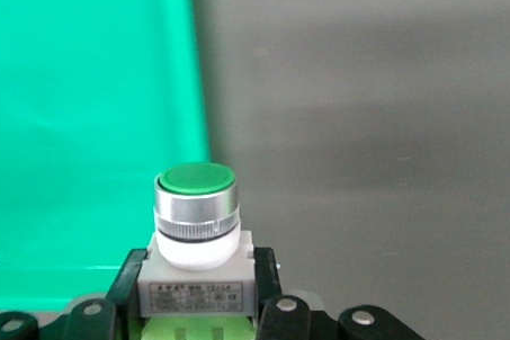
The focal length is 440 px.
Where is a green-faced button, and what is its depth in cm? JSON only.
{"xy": [199, 178], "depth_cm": 14.3}
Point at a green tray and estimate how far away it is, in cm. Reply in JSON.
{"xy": [35, 88], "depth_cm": 32.4}
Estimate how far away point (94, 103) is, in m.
0.324
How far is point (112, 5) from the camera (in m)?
0.294
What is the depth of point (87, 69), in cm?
31.4
